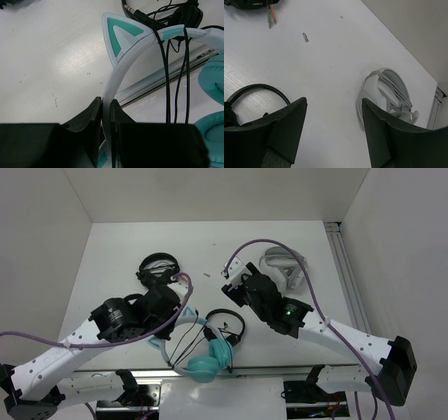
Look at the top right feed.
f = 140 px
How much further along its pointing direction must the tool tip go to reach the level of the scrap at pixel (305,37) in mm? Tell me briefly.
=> Close to 282 mm.
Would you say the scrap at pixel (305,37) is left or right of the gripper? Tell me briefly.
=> left
